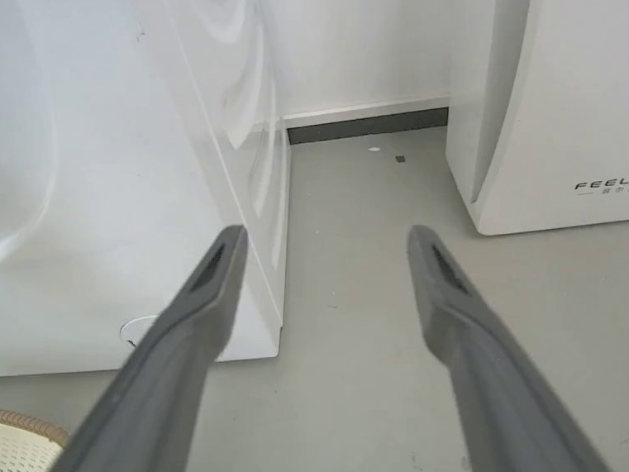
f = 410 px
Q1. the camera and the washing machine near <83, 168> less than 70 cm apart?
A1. Yes

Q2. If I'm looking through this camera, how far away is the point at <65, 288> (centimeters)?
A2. 40.8

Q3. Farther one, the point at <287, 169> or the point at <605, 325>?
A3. point at <287, 169>

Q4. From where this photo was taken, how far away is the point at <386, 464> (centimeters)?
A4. 44.3

